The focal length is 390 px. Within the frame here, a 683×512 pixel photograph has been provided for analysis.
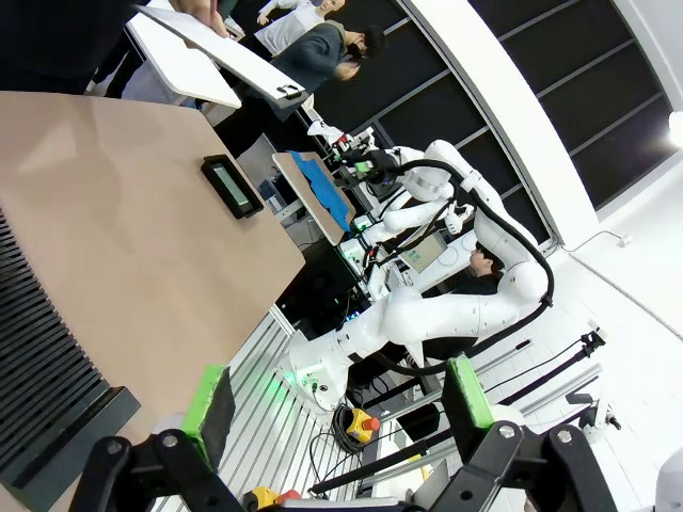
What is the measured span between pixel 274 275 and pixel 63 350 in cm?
63.2

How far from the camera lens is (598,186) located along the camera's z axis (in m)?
4.294

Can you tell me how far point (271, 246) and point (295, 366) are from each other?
32.6cm

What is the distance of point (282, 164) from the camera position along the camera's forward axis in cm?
204.2

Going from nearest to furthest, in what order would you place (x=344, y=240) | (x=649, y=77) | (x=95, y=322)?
1. (x=95, y=322)
2. (x=344, y=240)
3. (x=649, y=77)

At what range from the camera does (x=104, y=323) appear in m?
0.431

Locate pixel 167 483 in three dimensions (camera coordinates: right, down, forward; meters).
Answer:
(-0.051, 0.065, 0.092)

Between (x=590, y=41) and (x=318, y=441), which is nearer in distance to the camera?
(x=318, y=441)

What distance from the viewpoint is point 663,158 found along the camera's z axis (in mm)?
4001

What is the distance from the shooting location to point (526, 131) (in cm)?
416.7

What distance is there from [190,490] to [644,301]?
373.2cm

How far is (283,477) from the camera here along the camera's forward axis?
75.2 centimetres

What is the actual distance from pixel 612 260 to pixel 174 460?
4540 mm

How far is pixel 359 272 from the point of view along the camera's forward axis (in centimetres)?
215.5

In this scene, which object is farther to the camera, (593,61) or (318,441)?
(593,61)

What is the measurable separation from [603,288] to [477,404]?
13.398 ft

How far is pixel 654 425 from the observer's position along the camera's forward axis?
5.500ft

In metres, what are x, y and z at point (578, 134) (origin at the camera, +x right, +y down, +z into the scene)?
(3.062, -1.634, 4.143)

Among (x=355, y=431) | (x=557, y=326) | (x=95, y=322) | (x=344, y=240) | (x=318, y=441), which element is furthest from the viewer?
(x=557, y=326)

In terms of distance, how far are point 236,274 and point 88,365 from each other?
1.491 feet

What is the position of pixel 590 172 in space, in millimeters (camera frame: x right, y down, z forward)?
(3283, -1178, 4263)

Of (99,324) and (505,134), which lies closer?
(99,324)

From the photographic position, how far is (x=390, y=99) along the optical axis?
4.461 m
